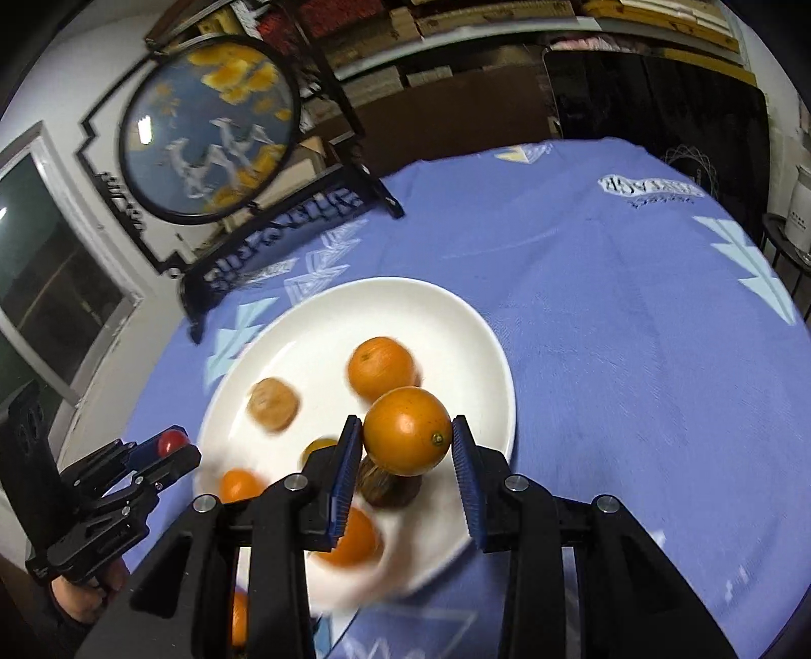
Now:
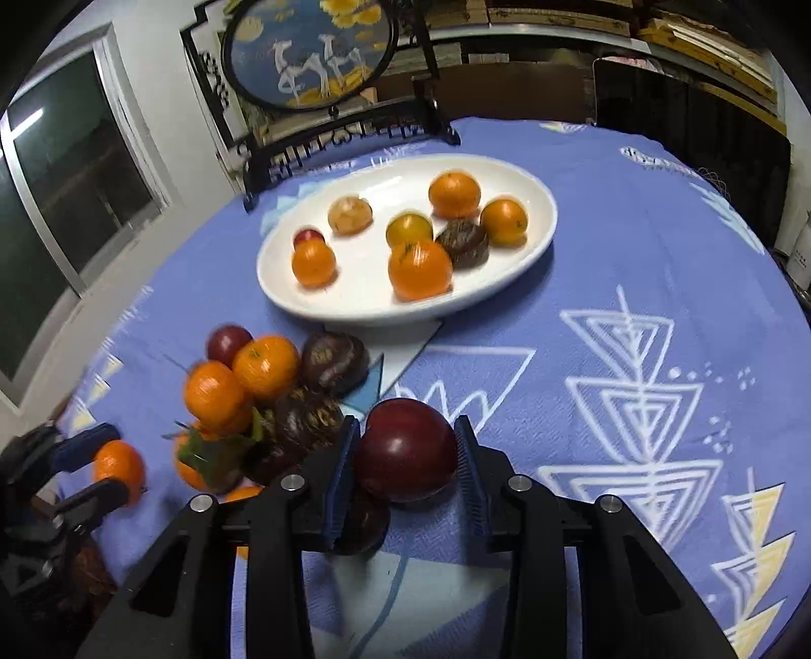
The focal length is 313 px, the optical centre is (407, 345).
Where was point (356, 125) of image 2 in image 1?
[283, 217]
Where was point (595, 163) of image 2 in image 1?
[572, 219]
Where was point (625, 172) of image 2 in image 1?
[613, 226]
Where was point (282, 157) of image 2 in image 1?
[215, 272]
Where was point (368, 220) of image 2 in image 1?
[292, 411]
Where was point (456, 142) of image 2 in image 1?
[399, 214]
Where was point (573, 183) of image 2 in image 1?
[547, 275]
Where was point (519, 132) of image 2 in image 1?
[473, 176]
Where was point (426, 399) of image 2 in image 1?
[372, 654]
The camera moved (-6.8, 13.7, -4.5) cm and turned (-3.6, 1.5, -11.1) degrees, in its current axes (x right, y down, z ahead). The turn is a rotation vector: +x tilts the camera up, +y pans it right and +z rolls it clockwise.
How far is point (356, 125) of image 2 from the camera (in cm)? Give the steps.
Same point in image 1: (283, 217)
Lens distortion: too large to triangulate
Depth by eye: about 46.5 cm
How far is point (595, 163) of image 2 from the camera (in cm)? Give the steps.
Same point in image 1: (572, 219)
Lens distortion: too large to triangulate
Depth by eye: about 32.0 cm
